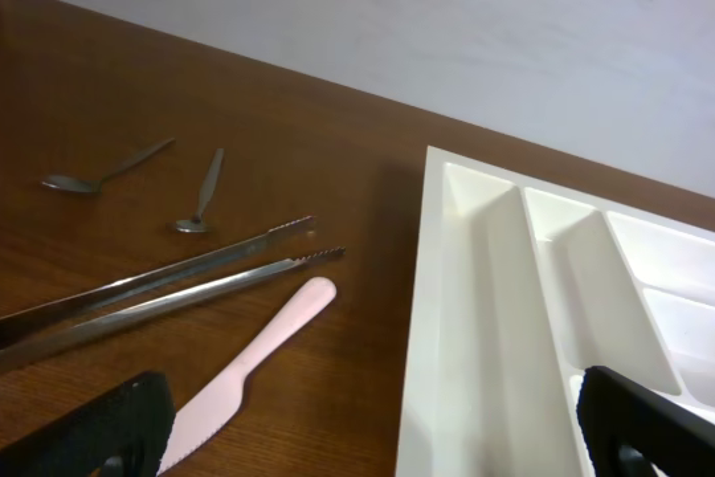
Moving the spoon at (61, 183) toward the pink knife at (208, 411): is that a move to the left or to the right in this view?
right
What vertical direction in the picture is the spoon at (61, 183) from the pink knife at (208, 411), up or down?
up
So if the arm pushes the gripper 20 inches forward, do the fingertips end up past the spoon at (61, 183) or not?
yes
